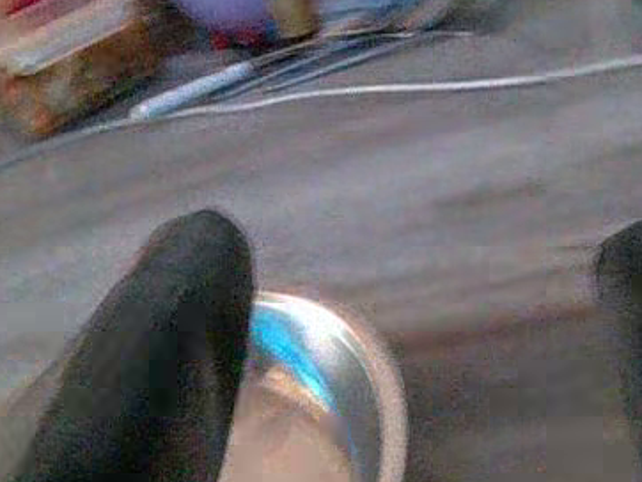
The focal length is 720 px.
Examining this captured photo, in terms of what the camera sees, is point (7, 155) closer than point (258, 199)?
No

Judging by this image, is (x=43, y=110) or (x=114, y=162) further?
(x=43, y=110)

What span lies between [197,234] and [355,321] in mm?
96

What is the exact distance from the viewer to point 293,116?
380 mm

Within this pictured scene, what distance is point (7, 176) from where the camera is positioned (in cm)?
44.9

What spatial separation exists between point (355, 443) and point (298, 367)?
3.0cm

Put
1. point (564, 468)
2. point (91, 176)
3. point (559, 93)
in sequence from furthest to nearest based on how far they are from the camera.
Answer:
point (91, 176) → point (559, 93) → point (564, 468)

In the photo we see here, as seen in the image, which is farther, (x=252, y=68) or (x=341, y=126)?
(x=252, y=68)

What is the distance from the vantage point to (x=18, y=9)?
556 mm

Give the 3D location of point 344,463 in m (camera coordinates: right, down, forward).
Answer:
(0.006, 0.056, 0.183)

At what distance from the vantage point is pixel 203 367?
0.078m

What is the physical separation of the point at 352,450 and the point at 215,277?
109 millimetres

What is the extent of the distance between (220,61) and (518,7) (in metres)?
0.195

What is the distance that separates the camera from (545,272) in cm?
21.6

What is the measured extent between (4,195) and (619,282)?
1.314 feet

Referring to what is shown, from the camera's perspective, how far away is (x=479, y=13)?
406mm

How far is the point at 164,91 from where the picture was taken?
0.474m

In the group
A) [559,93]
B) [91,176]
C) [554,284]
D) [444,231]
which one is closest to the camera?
[554,284]

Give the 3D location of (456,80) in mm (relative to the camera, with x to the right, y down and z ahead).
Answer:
(67, -79, 348)

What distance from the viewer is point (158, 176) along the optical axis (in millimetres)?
375

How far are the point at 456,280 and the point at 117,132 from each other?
289mm

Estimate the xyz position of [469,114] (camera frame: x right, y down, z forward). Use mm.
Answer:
(67, -57, 317)

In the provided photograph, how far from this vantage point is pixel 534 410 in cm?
17.6
